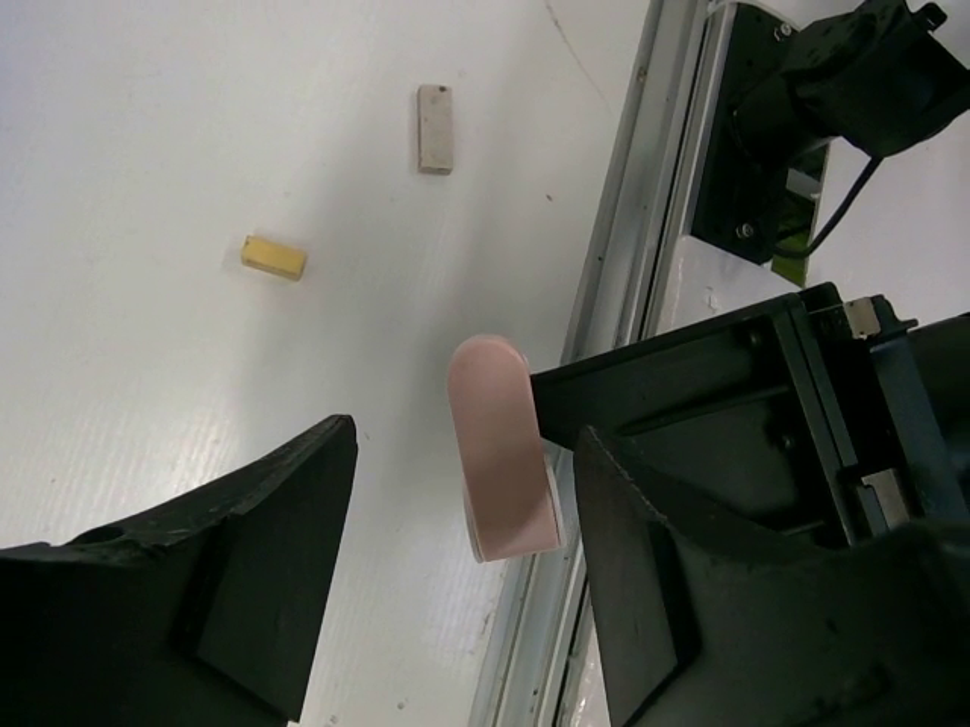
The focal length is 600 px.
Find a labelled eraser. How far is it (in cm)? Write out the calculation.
Pixel: (513, 515)
Edges: (477, 336), (520, 555)
Apparent size = sqrt((520 - 477)^2 + (555 - 336)^2) = 223 px
Actual size: about 6.1 cm
Depth = focal length * actual size / apparent size = 600 * 6.1 / 223 = 16.4 cm
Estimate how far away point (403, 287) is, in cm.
36.8
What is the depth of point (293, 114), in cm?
35.3
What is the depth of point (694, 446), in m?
0.174
